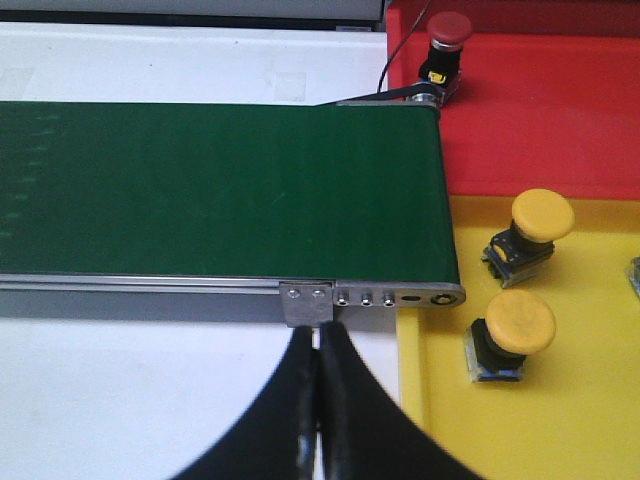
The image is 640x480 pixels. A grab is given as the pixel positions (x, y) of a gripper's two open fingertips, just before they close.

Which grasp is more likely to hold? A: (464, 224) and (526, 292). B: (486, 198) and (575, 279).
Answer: B

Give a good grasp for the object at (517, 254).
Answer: [[487, 215], [571, 260]]

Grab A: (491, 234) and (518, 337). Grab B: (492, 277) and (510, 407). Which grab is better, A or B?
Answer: B

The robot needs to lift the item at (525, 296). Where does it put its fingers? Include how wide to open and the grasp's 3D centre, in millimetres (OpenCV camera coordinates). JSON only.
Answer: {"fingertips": [[465, 306], [550, 373]], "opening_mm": 60, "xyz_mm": [115, 67, 301]}

